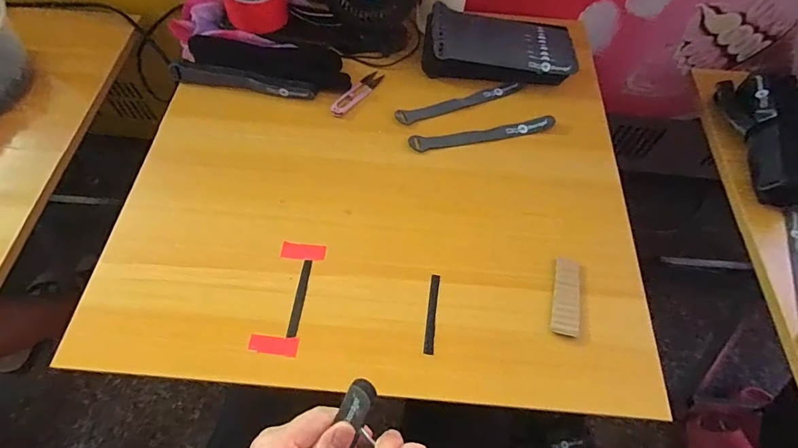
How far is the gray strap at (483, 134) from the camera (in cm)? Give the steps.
Edge pixels: (408, 145), (554, 123)
True size ≈ 19.3 cm
Size in the image = √((554 − 408)² + (145 − 123)²) = 148 px
Focal length ≈ 410 px
Distance = focal length × true size / size in the image = 410 × 19.3 / 148 = 53.5 cm
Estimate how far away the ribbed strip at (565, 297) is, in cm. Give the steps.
Edge pixels: (571, 259), (564, 336)
True size ≈ 8.1 cm
Size in the image = √((571 − 564)² + (336 − 259)²) = 77 px
Distance = focal length × true size / size in the image = 410 × 8.1 / 77 = 43.1 cm
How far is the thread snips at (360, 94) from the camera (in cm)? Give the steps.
Edge pixels: (332, 114), (380, 74)
True size ≈ 8.6 cm
Size in the image = √((380 − 332)² + (114 − 74)²) = 62 px
Distance = focal length × true size / size in the image = 410 × 8.6 / 62 = 56.9 cm
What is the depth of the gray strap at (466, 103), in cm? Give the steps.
Edge pixels: (394, 118), (525, 85)
True size ≈ 18.5 cm
Size in the image = √((525 − 394)² + (118 − 85)²) = 135 px
Distance = focal length × true size / size in the image = 410 × 18.5 / 135 = 56.2 cm
